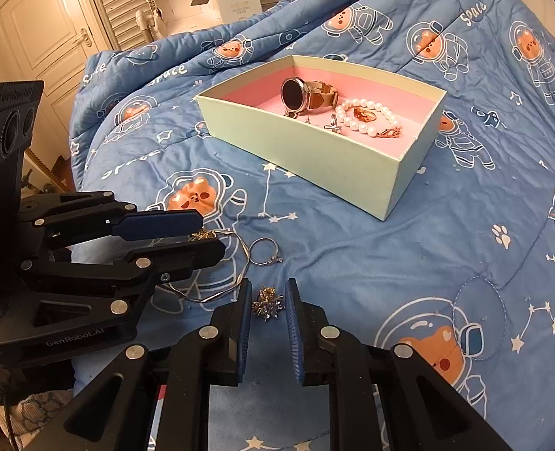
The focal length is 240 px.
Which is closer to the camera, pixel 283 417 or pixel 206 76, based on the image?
pixel 283 417

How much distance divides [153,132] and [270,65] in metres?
0.165

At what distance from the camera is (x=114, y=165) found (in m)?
0.228

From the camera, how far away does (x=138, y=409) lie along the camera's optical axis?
44mm

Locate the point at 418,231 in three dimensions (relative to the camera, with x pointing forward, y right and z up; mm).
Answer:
(140, 93, -4)

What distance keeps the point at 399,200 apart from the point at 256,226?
0.333 feet

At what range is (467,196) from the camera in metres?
0.149

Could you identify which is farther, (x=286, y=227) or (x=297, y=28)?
(x=297, y=28)

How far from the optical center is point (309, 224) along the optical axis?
15.5cm

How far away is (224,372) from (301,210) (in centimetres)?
11.8

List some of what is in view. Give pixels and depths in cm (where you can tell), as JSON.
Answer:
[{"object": "box", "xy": [307, 153], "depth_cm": 15.6}, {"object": "silver ring", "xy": [266, 251]}, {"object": "quilt", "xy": [386, 252], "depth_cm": 13.6}, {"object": "bangle", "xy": [212, 294]}, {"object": "watch", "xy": [299, 92], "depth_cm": 22.1}]

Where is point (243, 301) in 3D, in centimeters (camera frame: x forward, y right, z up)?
(9.9, -1.4, -3.2)

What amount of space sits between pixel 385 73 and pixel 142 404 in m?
0.296

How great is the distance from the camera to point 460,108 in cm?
22.2

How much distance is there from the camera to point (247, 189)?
180 mm

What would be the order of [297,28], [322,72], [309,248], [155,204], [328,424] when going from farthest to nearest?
1. [297,28]
2. [322,72]
3. [155,204]
4. [309,248]
5. [328,424]

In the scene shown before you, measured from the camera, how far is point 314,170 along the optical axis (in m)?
0.163

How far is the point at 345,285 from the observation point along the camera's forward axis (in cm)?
12.9
